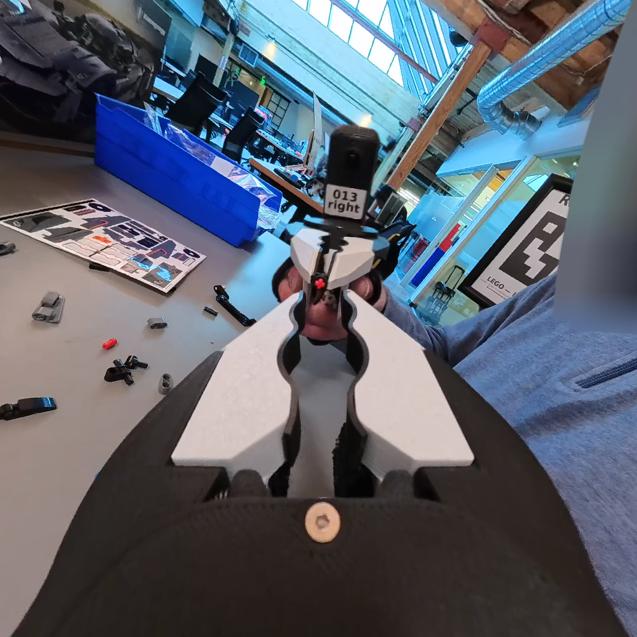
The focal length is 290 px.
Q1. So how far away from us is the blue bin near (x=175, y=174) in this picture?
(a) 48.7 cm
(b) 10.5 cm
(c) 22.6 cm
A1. (a) 48.7 cm

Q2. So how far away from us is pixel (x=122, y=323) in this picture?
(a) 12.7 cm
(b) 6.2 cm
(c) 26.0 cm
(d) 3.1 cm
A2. (c) 26.0 cm

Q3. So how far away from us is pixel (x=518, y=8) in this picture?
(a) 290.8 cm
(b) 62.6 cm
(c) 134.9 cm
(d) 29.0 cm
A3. (a) 290.8 cm

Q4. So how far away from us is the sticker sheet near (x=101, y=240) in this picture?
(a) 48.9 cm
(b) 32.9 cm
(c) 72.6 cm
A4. (b) 32.9 cm

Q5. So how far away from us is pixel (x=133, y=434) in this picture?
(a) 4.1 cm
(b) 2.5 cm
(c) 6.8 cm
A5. (c) 6.8 cm

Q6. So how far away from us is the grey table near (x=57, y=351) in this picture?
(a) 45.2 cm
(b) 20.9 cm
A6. (b) 20.9 cm

